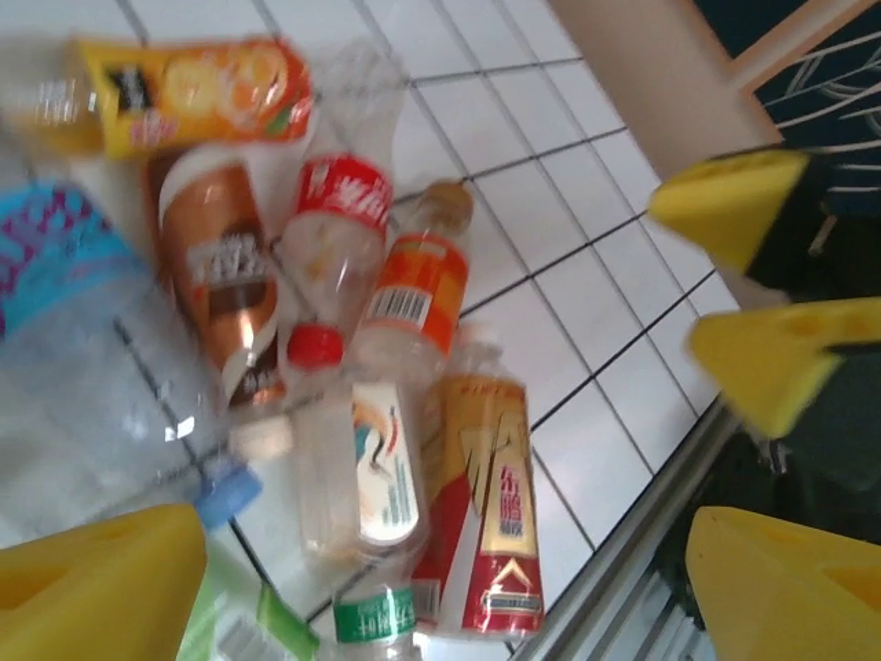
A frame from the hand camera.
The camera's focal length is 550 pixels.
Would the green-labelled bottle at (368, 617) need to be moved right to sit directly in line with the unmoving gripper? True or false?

True

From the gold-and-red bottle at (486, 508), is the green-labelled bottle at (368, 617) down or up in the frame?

down

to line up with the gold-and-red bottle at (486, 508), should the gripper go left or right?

right

